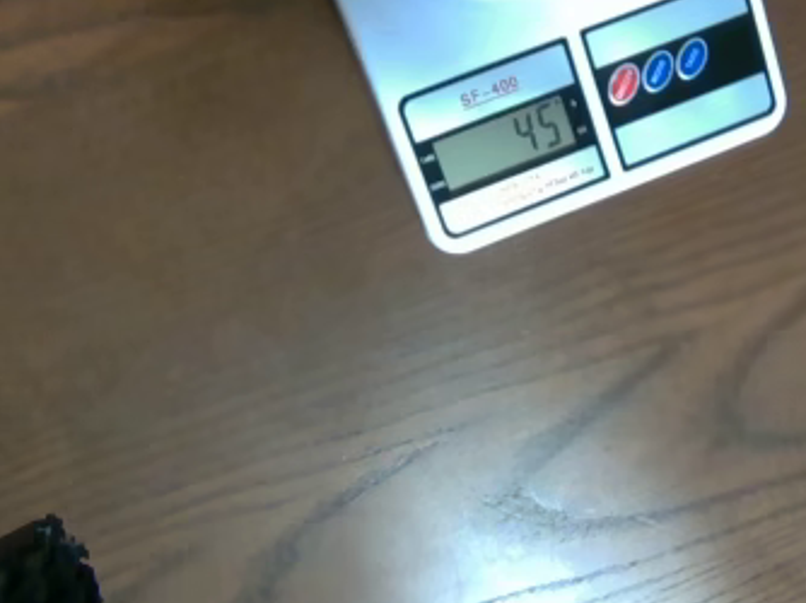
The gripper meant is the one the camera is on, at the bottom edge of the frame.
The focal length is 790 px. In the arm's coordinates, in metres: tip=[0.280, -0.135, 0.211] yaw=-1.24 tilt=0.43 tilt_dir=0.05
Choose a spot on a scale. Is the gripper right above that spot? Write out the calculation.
Scale: at (573, 73)
Where the gripper would land: (391, 363)
Error right in the image ~ 0.065 m
Error up in the image ~ 0.111 m
Image right, in the arm's axes = (cos(yaw), sin(yaw)) = (cos(-1.24), sin(-1.24)) = (0.325, -0.946)
Image up, in the arm's axes = (-sin(yaw), cos(yaw)) = (0.946, 0.325)
Move = error right * image right + error up * image up = 0.065 * (0.325, -0.946) + 0.111 * (0.946, 0.325) = (0.126, -0.025) m
Target = tip + move = (0.280, -0.135) + (0.126, -0.025) = (0.406, -0.160) m
Length of the move = sqrt(0.126**2 + (-0.025)**2) = 0.128 m
Lined up (within 0.02 m)? 0.128 >= 0.02, so no
